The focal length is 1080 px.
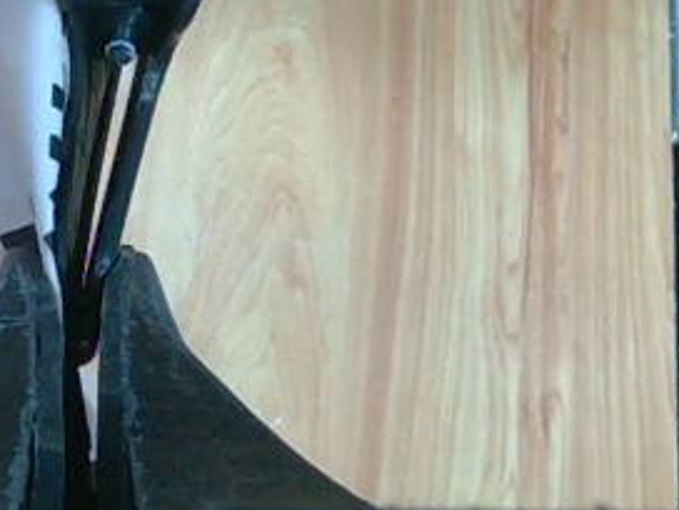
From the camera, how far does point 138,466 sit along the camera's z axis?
79mm

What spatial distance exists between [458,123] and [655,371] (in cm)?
11.6

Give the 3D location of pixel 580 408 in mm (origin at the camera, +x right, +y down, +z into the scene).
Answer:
(80, 52, 410)

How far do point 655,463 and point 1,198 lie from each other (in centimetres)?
33.2

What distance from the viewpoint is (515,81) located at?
42.1 cm

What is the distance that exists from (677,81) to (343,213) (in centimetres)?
17.1

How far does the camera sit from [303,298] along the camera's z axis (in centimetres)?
35.8

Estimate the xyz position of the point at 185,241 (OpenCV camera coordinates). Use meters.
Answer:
(-0.048, -0.004, 0.338)

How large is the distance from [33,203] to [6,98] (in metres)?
0.01

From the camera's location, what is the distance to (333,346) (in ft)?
1.19

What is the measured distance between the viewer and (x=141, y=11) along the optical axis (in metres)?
0.14

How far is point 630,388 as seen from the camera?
42.4 cm

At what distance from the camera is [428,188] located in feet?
1.28

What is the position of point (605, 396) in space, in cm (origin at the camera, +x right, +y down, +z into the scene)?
(9.0, 4.8, 41.7)

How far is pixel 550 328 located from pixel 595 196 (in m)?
0.06

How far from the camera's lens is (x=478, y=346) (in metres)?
0.39

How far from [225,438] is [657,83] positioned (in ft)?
1.32

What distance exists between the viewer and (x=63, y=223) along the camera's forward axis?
0.434 feet
